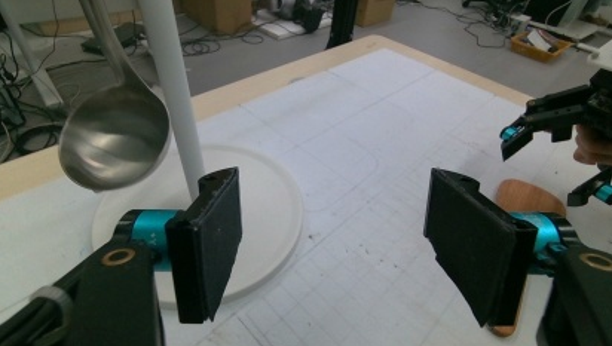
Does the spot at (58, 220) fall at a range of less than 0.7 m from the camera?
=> Yes
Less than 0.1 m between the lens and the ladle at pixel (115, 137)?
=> No
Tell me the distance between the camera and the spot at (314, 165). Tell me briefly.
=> 0.411 m, roughly.
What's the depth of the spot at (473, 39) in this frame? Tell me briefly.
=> Roughly 2.635 m.
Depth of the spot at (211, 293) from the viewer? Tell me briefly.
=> It's roughly 0.077 m from the lens.
